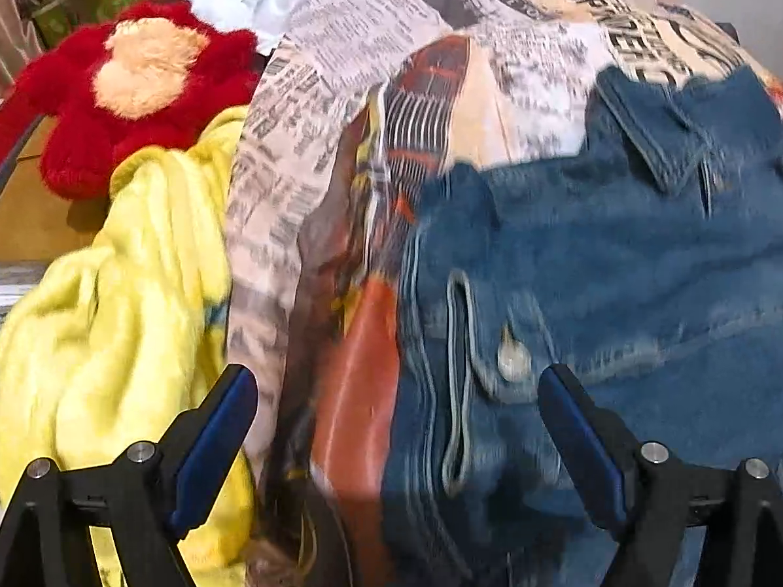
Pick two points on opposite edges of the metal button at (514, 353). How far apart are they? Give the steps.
Real size ≈ 2.0 cm
Endpoints: (514, 338), (514, 382)
Apparent size = 382 − 338 = 44 px
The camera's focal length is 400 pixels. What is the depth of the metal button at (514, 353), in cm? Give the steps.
Distance = focal length × real size ÷ apparent size = 400 × 2.0 ÷ 44 = 18.2 cm
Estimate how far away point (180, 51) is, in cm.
33.9
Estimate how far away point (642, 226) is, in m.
0.23
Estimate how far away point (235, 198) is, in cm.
23.0
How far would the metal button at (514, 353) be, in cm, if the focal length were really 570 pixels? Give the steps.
Distance = focal length × real size ÷ apparent size = 570 × 2.0 ÷ 44 = 25.9 cm
